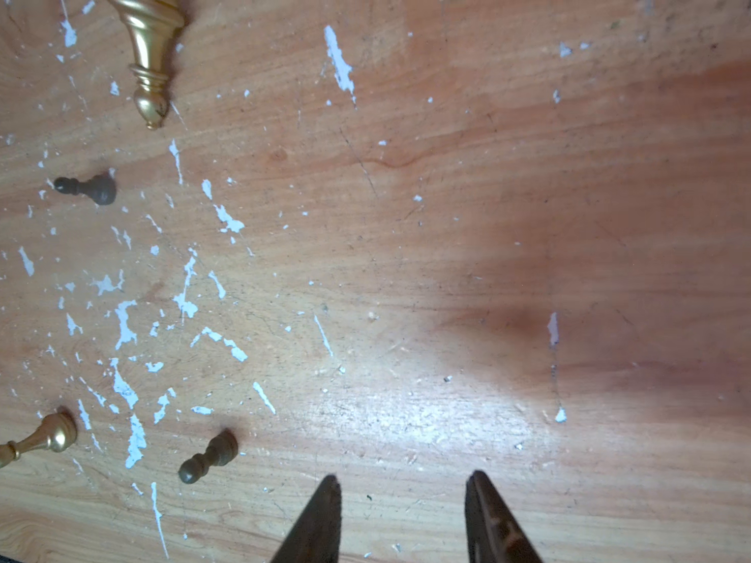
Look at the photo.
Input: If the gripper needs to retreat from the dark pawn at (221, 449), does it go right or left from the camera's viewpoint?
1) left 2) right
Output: 2
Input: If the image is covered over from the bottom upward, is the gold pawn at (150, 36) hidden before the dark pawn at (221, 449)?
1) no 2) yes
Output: 1
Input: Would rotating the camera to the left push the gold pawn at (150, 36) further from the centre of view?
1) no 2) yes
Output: 1
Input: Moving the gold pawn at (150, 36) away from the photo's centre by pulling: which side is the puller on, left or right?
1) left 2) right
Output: 1
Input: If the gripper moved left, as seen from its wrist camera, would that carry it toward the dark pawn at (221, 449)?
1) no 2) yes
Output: 2
